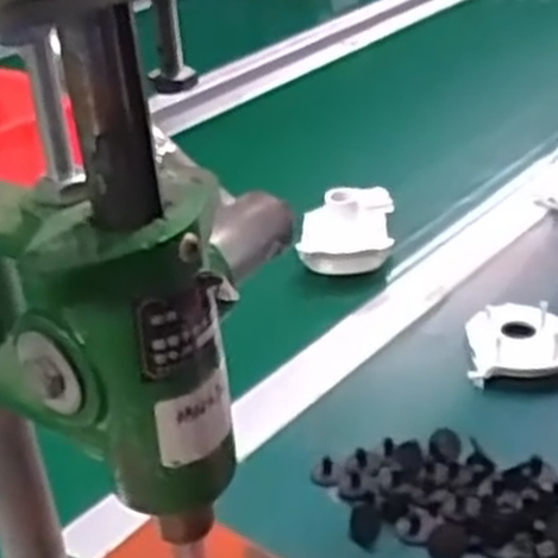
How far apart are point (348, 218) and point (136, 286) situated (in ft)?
1.608

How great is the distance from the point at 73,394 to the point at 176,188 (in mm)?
72

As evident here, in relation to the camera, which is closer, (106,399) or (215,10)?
(106,399)

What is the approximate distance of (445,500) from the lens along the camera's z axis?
521mm

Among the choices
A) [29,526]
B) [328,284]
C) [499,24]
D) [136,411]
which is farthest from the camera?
[499,24]

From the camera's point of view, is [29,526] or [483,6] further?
[483,6]

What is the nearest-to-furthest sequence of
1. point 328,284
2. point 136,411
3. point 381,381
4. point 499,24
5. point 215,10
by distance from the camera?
point 136,411, point 381,381, point 328,284, point 499,24, point 215,10

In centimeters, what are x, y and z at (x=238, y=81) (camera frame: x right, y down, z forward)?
(-5.1, -24.7, 115.9)

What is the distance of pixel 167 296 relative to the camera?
0.270 meters

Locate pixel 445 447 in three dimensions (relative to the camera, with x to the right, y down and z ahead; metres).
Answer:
(0.094, 0.096, 0.556)

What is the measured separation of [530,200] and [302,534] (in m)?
0.419

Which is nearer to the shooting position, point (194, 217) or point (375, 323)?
point (194, 217)

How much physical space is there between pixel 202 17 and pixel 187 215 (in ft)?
4.633

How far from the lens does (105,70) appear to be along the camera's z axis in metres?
0.246

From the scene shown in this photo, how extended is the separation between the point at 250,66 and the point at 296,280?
0.517 meters

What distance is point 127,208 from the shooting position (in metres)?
0.265

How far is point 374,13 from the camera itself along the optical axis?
134.9cm

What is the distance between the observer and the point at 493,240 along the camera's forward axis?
80.9cm

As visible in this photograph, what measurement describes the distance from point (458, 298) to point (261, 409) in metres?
0.167

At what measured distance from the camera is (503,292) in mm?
697

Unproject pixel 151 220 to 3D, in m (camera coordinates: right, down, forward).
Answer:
(-0.037, -0.017, 0.268)

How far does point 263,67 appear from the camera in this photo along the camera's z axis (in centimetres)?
118.4

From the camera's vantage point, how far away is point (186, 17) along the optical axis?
5.184 ft
